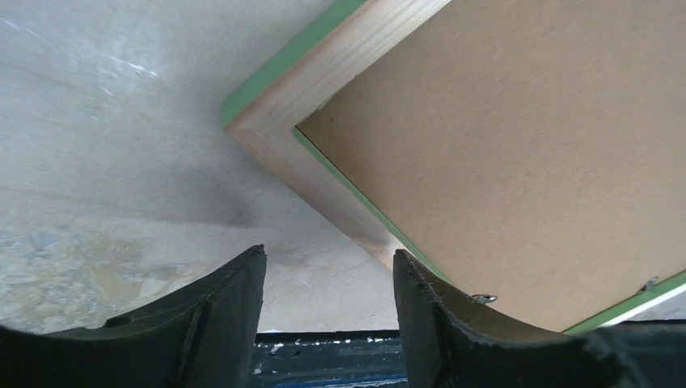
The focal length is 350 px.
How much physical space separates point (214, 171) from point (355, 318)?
14.2 centimetres

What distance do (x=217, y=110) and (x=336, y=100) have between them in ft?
0.140

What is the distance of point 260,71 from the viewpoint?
0.118 m

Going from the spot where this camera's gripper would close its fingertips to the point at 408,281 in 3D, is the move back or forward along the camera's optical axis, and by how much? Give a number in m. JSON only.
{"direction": "back", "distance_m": 0.040}

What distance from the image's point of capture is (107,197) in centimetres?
13.7

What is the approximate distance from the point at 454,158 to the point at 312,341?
0.538 feet

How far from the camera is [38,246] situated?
0.144 metres

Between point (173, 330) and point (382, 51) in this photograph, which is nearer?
point (173, 330)

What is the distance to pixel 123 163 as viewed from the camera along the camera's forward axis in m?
0.129

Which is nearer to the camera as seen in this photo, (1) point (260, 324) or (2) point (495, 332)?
(2) point (495, 332)

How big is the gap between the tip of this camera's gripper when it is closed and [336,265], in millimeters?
47

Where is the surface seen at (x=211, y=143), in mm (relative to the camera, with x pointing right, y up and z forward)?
(-49, 20, 132)

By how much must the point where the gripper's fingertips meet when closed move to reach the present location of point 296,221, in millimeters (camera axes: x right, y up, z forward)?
(-13, 12, 17)

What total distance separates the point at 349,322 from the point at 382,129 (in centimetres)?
14.6

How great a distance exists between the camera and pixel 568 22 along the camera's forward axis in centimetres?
12.6

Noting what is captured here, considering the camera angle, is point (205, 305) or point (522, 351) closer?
point (522, 351)

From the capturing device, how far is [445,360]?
72 mm

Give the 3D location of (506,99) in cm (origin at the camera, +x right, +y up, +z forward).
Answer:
(6.7, 3.9, 14.1)

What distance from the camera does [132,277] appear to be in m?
0.167

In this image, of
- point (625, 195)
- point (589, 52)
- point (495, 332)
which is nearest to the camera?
point (495, 332)

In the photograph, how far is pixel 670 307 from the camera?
1.068 ft

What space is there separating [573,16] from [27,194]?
211 mm

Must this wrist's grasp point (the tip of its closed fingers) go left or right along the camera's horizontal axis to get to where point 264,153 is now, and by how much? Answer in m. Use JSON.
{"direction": "left", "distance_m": 0.020}

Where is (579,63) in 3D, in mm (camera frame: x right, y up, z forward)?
(96, 53, 138)

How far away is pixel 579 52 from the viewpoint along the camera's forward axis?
0.135m

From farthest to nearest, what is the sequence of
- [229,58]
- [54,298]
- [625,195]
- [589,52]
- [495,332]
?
[625,195], [54,298], [589,52], [229,58], [495,332]

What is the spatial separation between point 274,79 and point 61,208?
3.91 inches
